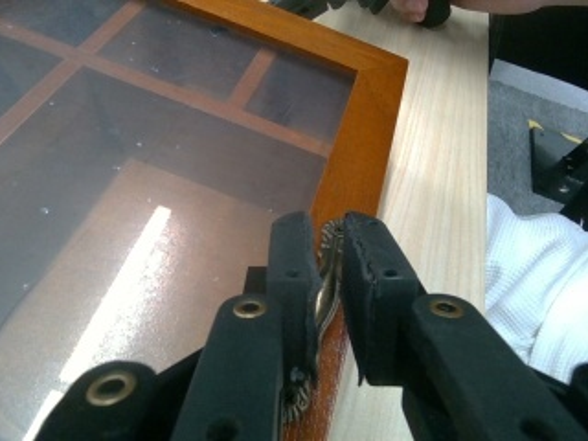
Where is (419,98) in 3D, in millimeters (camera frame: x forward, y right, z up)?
(281, 88, 86)

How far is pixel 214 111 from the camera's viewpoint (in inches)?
7.08

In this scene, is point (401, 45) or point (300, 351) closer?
point (300, 351)

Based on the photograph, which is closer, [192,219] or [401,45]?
[192,219]

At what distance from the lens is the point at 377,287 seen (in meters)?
0.08

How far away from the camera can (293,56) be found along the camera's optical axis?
0.648 feet

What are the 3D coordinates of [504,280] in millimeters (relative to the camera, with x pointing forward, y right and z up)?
(270, 142, -40)

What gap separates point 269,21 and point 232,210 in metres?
0.10

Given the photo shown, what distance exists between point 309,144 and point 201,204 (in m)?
0.06

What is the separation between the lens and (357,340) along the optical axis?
8.5 centimetres

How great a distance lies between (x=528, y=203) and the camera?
4.242 ft

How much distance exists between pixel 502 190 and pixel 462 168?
1190mm

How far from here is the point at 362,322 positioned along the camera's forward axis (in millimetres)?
81

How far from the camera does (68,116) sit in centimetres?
16.4

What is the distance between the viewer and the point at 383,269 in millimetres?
79

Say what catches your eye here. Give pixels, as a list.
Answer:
- little metal clasp (322, 276)

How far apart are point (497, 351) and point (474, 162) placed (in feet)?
0.73

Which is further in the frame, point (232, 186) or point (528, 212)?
point (528, 212)
